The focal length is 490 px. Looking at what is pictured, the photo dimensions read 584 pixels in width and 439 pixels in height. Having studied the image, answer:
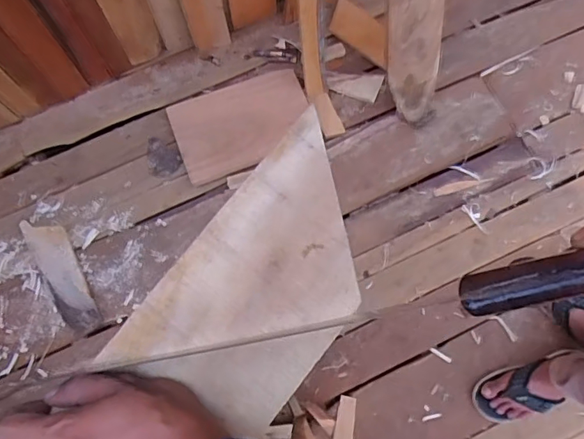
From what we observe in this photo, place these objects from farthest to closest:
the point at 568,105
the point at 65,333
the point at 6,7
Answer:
the point at 568,105
the point at 65,333
the point at 6,7

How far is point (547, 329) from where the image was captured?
1093 millimetres

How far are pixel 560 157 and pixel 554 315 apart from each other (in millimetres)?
379

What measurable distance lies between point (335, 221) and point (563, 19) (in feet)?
4.08

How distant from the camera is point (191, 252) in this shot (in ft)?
1.16

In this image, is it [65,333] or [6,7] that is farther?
[65,333]

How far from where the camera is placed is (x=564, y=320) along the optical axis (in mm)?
1084

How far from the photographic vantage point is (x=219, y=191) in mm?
1174

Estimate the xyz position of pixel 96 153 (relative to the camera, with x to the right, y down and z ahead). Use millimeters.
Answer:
(-478, -161, 1205)

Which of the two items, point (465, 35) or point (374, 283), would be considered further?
point (465, 35)

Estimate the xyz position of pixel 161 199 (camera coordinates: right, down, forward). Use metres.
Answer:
(-0.310, -0.048, 1.175)

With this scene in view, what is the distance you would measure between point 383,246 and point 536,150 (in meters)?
0.44

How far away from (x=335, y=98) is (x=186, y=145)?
38.1 cm

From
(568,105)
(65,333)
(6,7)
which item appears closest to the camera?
(6,7)

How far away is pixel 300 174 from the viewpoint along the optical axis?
366mm

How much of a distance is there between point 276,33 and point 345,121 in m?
0.30

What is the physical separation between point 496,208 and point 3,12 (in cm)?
112.0

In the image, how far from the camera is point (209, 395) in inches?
13.08

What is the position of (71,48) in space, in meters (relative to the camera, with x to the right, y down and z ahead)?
(-0.494, -0.382, 1.108)

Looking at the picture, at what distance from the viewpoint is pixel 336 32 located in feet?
4.07

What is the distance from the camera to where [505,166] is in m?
1.19

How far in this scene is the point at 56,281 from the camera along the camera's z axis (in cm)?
112.4

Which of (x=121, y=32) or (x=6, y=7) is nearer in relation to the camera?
(x=6, y=7)
